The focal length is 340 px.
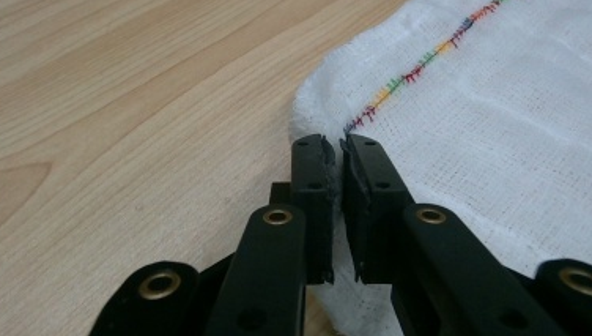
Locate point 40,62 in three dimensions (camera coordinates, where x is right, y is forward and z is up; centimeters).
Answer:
(-9.9, 13.6, 4.1)

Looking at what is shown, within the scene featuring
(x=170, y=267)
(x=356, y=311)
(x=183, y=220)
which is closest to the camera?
(x=170, y=267)

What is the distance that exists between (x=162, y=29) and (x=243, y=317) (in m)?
0.134

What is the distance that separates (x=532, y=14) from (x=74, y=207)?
0.689ft

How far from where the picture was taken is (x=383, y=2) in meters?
0.160

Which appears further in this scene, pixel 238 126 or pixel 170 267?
pixel 238 126

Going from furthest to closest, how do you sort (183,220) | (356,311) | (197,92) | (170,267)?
1. (197,92)
2. (183,220)
3. (356,311)
4. (170,267)

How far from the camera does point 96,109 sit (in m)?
0.127

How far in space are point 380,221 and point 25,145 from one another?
0.120 meters

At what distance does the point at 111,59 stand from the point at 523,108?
0.161 m

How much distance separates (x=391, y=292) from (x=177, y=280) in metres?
0.050

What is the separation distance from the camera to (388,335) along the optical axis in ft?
0.276

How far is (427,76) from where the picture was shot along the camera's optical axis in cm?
13.1

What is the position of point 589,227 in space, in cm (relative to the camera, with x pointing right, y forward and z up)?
(9.0, 9.9, -1.8)

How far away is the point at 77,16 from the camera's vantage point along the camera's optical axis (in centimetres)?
14.8

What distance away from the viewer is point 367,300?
0.288ft

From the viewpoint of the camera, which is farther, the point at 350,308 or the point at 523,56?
the point at 523,56

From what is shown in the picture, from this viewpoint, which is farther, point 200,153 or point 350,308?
point 200,153

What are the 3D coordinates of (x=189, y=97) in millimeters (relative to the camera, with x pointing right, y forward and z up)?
(-40, 131, 27)

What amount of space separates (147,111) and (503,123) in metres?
0.129

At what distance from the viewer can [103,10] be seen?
15.1 centimetres

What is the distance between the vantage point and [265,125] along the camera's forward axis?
0.127 metres

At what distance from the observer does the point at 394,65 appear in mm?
134
